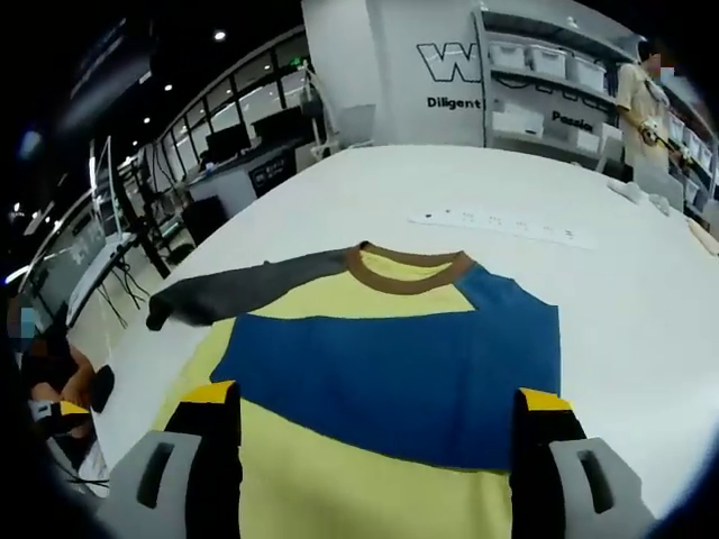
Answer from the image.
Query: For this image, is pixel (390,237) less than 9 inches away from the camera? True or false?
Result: false
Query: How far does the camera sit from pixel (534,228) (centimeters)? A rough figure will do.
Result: About 29 centimeters from the camera.
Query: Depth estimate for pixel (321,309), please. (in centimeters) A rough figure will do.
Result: Its depth is about 23 centimeters.
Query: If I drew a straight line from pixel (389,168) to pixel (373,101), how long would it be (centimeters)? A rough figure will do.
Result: Approximately 182 centimeters.
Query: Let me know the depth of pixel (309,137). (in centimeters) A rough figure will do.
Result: 206 centimeters from the camera.
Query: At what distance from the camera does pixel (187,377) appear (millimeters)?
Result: The depth is 185 millimeters.
